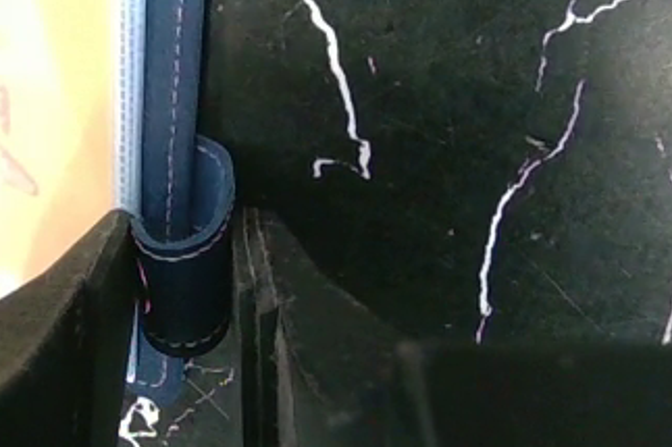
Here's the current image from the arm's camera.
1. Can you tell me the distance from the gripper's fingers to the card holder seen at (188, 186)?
0.8 cm
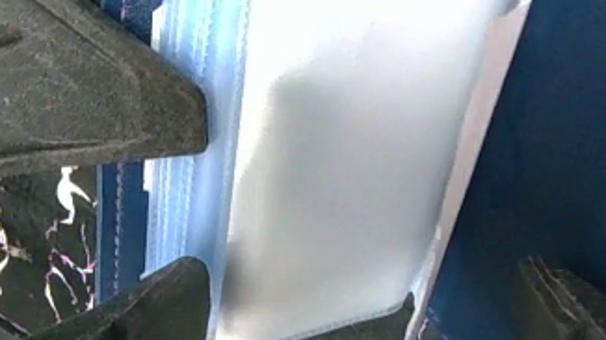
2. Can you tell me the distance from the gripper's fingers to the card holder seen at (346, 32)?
4.9 cm
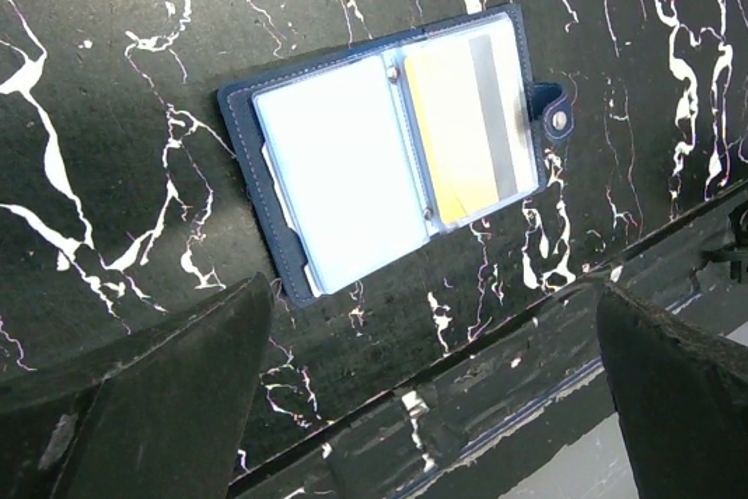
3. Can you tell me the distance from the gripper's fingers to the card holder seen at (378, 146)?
11.8 cm
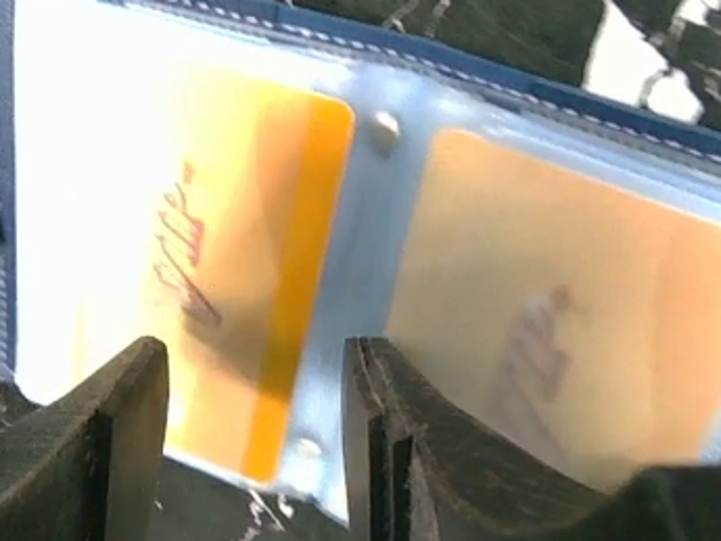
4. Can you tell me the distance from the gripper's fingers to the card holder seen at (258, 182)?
3.0 cm
